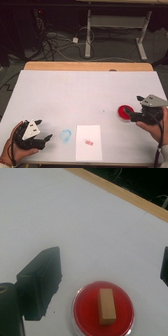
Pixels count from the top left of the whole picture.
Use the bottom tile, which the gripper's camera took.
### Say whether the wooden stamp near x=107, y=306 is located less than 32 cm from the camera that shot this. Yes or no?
yes

